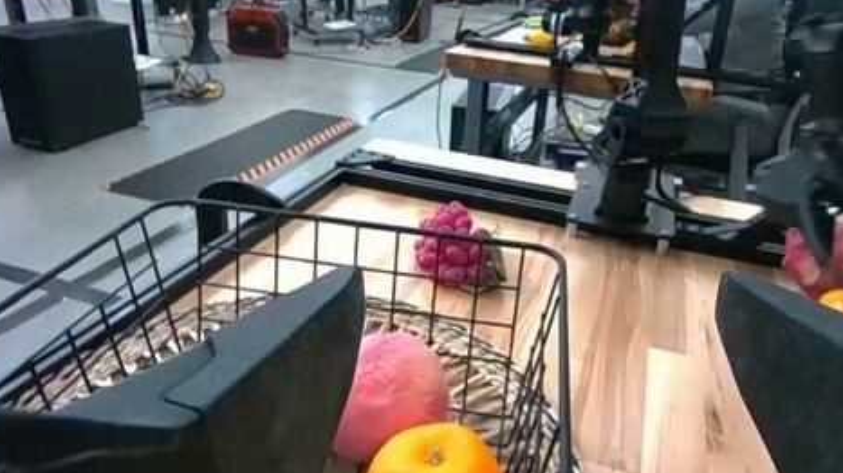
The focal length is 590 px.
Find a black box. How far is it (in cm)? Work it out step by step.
Location: (67, 80)
Edges: (54, 20), (77, 145)
Size in the image = √((77 - 54)² + (145 - 20)²) = 127 px
Real size ≈ 61.2 cm
Distance = focal length · real size / size in the image = 590 · 61.2 / 127 = 284.3 cm
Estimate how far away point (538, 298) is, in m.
0.567
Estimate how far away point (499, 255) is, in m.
0.598
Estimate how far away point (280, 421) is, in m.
0.073
